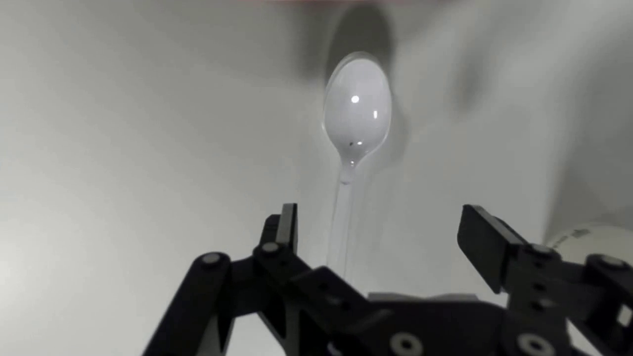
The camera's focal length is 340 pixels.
- deeper object, the spot at x=24, y=59 vs the white plastic spoon at x=357, y=106: The spot at x=24, y=59
- measured depth of the spot at x=416, y=321: 0.08 m
- the spot at x=352, y=89 depth estimate: 0.19 m
- less depth (the spot at x=396, y=325 vs the spot at x=571, y=140): The spot at x=396, y=325
- the spot at x=278, y=174 depth value: 0.22 m
- the spot at x=470, y=108 distance to camera: 0.19 m
